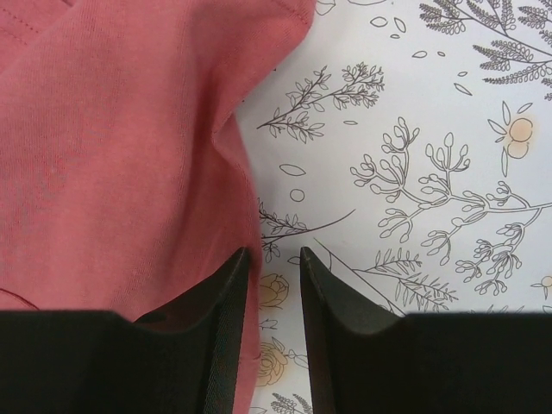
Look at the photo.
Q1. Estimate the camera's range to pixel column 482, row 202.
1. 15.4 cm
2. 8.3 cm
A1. 1.

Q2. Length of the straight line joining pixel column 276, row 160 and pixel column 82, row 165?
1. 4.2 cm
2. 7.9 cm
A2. 2.

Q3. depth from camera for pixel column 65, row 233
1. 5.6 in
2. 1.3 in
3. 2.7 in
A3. 1.

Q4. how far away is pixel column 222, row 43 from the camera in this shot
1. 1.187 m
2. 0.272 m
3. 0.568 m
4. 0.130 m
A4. 4.

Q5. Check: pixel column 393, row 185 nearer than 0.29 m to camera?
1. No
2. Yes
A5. 2.

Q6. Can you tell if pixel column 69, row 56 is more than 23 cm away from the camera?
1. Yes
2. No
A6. 2.

